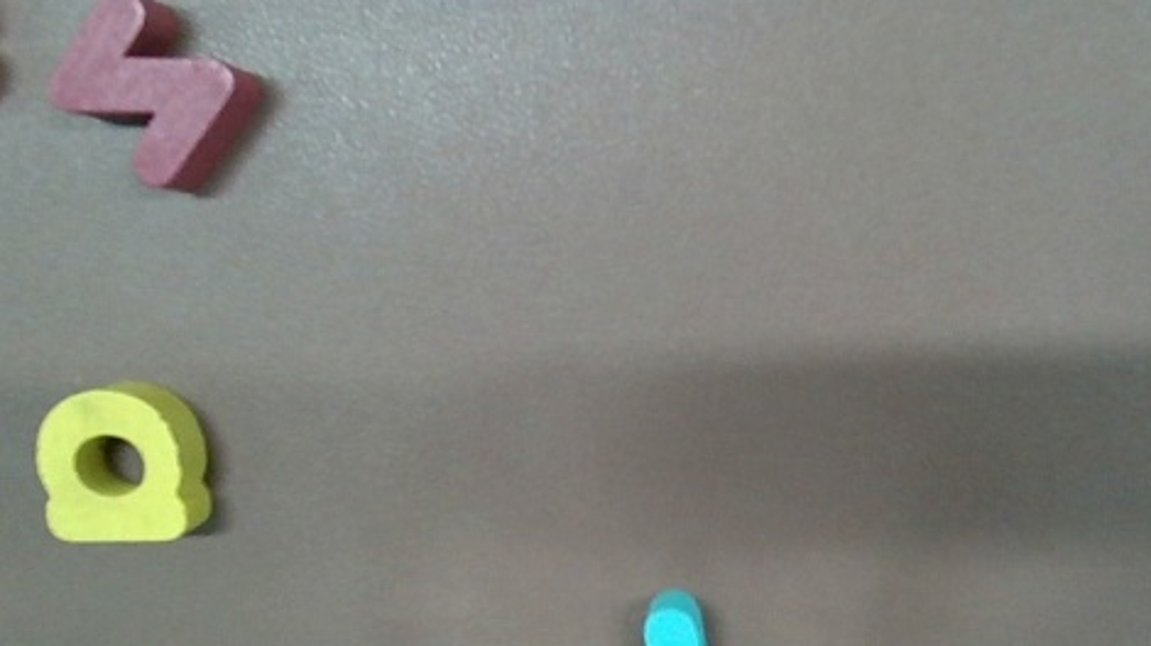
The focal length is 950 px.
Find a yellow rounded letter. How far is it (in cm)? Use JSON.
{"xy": [123, 466], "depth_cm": 15.8}
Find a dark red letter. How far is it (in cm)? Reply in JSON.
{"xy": [160, 86], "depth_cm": 14.0}
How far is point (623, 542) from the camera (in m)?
0.15
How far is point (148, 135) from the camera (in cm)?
14.2
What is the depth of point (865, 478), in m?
0.15
